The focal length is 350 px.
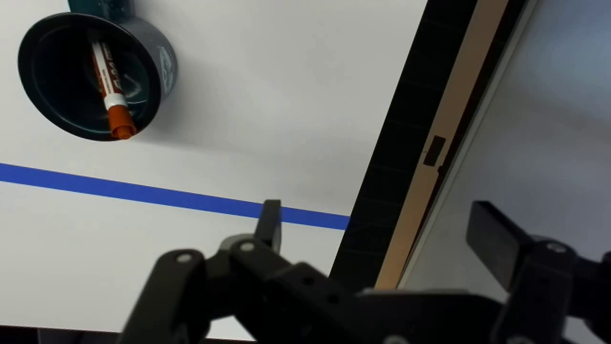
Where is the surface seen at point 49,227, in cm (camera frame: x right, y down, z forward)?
(-32.6, 6.8, 44.3)

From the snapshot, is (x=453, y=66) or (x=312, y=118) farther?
(x=453, y=66)

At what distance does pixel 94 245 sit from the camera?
0.46m

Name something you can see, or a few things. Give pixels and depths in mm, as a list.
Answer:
- marker (108, 77): 300 mm
- dark blue-green mug (163, 62): 310 mm

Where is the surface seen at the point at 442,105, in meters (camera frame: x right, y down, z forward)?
(0.499, -0.253, 1.301)

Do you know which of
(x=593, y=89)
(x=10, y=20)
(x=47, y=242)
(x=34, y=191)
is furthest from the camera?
(x=593, y=89)

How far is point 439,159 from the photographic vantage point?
1391mm

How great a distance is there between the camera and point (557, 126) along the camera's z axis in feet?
3.10

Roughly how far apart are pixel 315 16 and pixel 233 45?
9.1 cm

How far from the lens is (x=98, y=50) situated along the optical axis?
0.31m

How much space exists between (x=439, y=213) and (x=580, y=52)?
2.338ft

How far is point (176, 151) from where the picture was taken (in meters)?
0.42

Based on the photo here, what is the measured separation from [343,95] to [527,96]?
0.92 m

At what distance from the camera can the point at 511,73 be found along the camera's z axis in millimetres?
1154

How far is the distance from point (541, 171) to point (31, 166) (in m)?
1.12

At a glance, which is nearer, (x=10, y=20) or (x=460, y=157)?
(x=10, y=20)

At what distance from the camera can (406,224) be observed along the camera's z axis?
1509 millimetres

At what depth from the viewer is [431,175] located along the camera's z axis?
4.645 ft
